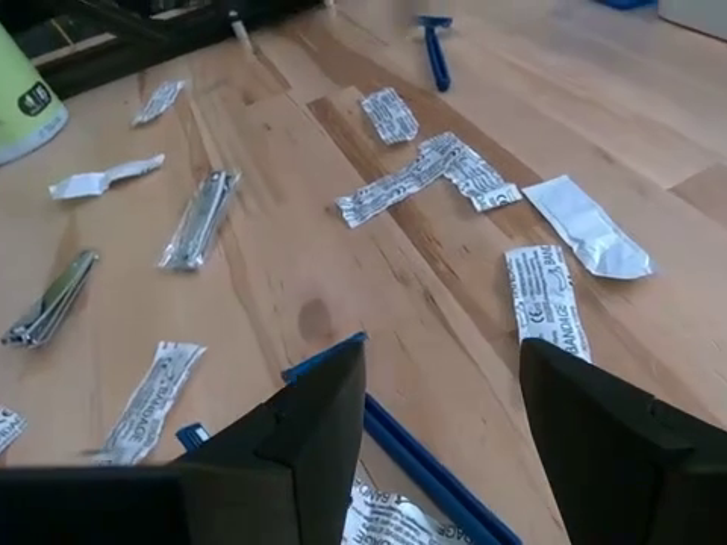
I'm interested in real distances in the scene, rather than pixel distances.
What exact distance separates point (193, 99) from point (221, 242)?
225mm

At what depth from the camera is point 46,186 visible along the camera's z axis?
1.370ft

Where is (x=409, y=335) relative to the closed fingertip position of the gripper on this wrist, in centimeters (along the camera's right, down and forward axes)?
(0.3, 1.1, 12.3)

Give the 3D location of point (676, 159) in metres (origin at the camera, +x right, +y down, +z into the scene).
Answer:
(0.178, -0.064, 0.264)

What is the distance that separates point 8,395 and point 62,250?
11.5cm

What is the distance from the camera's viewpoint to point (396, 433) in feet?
0.637

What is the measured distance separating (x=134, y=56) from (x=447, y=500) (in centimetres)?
55.9

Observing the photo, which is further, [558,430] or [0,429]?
[0,429]

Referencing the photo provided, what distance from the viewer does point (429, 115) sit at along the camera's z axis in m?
0.356

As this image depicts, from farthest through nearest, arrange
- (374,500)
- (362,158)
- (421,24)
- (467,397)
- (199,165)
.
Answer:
(421,24) > (199,165) > (362,158) > (467,397) > (374,500)

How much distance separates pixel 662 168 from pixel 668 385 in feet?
0.456

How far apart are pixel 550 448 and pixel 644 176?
9.07 inches

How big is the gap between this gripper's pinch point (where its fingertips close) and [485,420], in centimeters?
9.9

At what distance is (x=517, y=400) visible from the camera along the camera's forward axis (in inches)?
7.70

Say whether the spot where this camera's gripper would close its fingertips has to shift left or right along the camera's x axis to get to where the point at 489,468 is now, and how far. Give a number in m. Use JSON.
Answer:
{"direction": "right", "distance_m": 0.028}

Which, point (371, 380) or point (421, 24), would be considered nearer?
point (371, 380)

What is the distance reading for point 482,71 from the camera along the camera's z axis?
1.253 ft

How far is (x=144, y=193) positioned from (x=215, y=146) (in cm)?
6.5

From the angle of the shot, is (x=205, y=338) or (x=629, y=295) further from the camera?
(x=205, y=338)

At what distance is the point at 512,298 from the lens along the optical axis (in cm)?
22.9

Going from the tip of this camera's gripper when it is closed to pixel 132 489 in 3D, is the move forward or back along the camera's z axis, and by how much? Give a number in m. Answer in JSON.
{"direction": "back", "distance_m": 0.072}

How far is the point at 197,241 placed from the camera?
312 mm

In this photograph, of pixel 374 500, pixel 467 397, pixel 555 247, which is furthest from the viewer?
pixel 555 247

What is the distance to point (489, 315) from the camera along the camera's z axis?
226 millimetres

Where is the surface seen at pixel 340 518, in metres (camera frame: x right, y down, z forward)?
(-0.004, 0.041, 0.082)

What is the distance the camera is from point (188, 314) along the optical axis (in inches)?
10.91

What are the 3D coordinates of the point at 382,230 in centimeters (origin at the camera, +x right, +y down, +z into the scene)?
(1.2, -2.4, 28.4)
